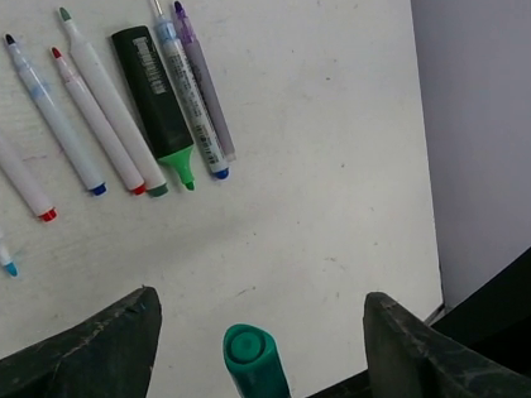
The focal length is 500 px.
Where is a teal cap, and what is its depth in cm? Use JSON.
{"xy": [249, 348], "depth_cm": 12.5}
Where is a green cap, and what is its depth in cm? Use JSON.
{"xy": [178, 159], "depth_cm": 30.5}
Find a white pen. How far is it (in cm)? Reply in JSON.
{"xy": [82, 162], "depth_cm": 26.3}
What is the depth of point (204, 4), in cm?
33.1
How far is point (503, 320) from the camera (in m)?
0.158
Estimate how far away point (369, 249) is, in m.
0.508
